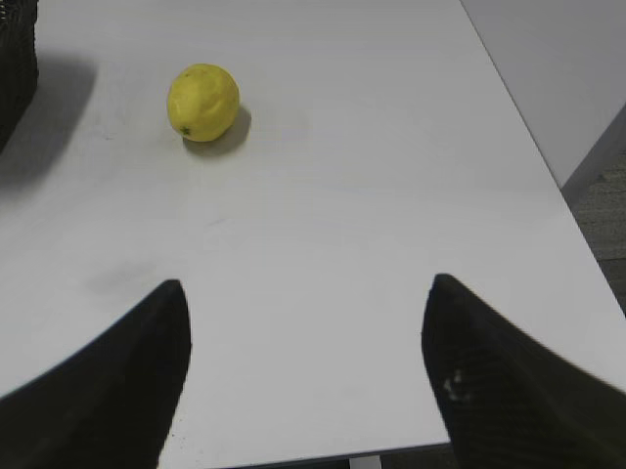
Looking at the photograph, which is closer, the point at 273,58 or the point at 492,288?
the point at 492,288

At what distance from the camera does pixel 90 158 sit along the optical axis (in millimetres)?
419

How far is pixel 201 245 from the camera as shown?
0.37m

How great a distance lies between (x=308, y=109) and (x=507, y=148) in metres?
0.18

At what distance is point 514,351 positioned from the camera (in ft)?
0.28

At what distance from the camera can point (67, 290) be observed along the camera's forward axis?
1.132 ft

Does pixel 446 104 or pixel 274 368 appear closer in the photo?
pixel 274 368

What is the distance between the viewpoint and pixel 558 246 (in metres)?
0.37

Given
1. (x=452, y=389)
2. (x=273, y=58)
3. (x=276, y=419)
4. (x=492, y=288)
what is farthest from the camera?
(x=273, y=58)

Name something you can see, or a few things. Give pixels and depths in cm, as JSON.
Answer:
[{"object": "basket", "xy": [15, 59], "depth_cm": 39.7}, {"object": "lemon", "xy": [202, 101], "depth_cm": 39.1}]

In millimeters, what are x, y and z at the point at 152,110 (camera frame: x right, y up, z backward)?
(-154, 100, -455)

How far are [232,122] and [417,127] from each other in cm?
16.8

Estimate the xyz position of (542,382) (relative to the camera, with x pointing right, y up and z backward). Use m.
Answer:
(0.035, -0.025, -0.074)

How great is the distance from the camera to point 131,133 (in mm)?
438

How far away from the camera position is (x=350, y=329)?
326mm

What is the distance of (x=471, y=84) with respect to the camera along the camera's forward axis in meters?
0.47

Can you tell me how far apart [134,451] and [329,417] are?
0.23 m

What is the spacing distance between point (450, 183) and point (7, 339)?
34.7 centimetres
